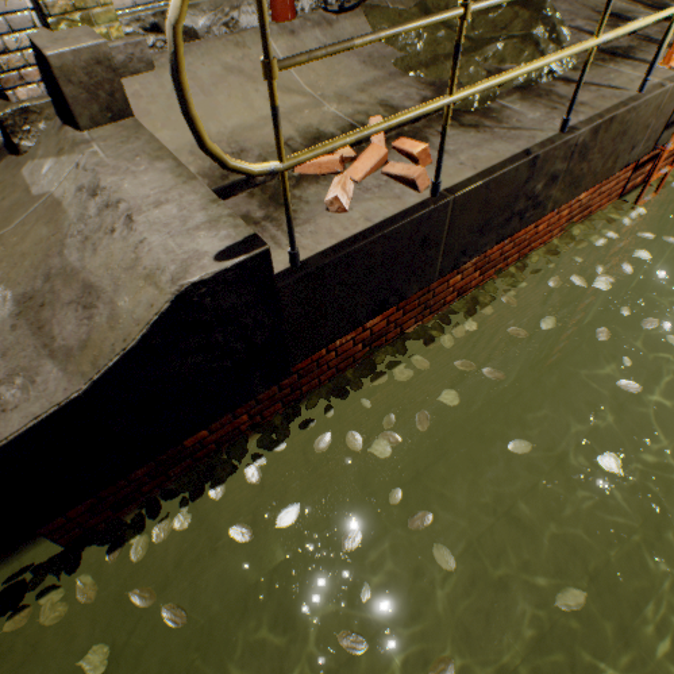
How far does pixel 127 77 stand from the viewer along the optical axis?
114 inches

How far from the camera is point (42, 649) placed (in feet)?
11.4

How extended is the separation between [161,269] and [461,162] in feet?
6.69

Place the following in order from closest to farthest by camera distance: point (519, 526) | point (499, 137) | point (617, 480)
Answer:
point (499, 137) → point (519, 526) → point (617, 480)

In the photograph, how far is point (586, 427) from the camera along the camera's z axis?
22.5 ft

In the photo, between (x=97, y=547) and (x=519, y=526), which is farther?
(x=519, y=526)

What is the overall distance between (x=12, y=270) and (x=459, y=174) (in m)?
2.66

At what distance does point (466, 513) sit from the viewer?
19.8 feet

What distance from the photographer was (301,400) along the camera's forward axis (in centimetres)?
311

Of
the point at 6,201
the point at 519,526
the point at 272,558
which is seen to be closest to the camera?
the point at 6,201

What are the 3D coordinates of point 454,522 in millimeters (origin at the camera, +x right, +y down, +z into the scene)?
(1580, 2495, 5970)

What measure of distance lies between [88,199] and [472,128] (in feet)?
8.48

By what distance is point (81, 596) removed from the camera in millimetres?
2364

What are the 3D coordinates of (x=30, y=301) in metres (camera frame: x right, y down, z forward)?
(-1.54, -0.18, 2.12)

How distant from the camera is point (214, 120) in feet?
9.64

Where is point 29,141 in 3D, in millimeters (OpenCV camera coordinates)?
(-2093, -1332, 2843)

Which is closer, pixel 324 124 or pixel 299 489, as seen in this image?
pixel 324 124

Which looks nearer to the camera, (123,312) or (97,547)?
(123,312)

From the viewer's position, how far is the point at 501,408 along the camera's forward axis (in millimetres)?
6660

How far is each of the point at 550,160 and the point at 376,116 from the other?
1256 millimetres

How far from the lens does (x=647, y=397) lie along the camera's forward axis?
24.0ft

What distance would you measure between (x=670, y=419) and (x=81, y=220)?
337 inches

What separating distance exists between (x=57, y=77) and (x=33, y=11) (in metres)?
0.64
